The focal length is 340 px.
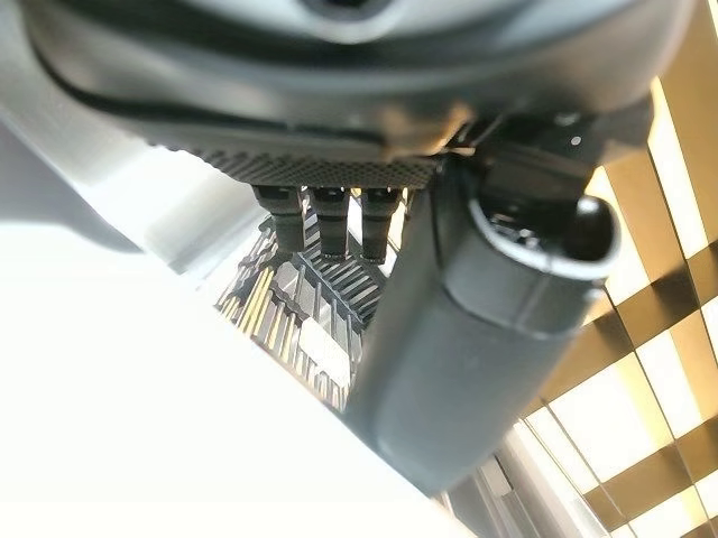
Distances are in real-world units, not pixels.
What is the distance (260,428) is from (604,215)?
8.1 cm

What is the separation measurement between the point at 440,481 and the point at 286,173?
0.09 meters

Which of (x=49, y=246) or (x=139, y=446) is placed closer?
(x=139, y=446)

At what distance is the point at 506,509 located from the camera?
0.32 metres

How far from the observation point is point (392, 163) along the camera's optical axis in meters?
0.07

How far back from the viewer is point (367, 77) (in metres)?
0.05

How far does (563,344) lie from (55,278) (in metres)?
0.12

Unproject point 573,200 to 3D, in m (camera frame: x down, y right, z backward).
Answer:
(-0.015, 0.037, -0.063)

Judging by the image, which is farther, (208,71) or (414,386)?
(414,386)

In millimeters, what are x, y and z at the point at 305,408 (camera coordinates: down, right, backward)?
(32, -17, -85)

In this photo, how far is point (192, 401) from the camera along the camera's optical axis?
60 mm

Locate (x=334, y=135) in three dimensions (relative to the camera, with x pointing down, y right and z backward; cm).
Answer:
(-2.6, -0.7, -6.0)

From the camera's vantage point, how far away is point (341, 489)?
0.07m

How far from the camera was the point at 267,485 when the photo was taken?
0.06 metres

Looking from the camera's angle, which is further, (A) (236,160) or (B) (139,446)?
(A) (236,160)

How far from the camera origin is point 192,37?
0.04 metres

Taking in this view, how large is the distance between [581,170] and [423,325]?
41 millimetres

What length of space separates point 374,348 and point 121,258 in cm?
7.7

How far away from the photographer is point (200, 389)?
0.204 ft

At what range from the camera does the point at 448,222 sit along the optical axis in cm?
6.4

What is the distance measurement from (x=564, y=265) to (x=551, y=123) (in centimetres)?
2.4
